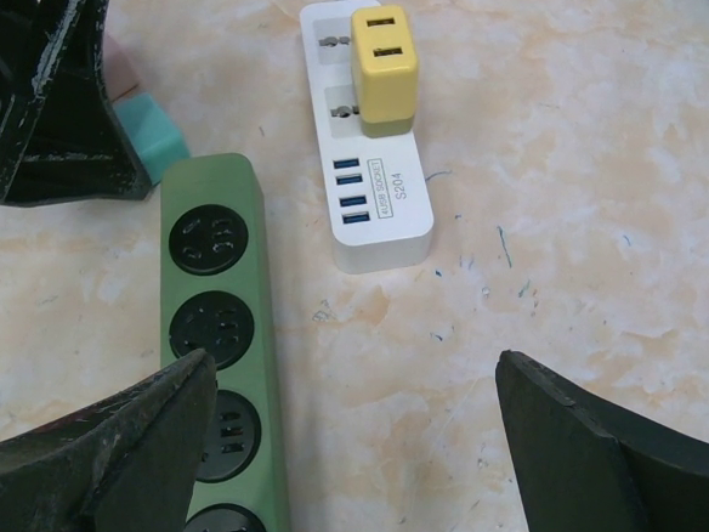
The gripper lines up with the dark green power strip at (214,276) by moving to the left.
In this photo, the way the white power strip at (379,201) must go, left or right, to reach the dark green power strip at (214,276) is left.
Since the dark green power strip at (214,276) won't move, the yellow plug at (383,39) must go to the left in the image to meet it.
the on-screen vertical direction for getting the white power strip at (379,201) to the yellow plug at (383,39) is up
